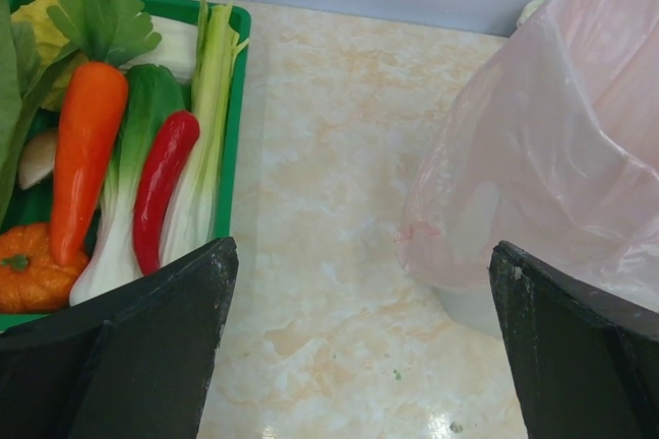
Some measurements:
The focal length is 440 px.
The small orange pumpkin won't move. To reach it, does the orange carrot go up or down in the image? Answer: Down
Considering only horizontal position, should the small orange pumpkin be moved right or left to be centred in the frame? Answer: Right
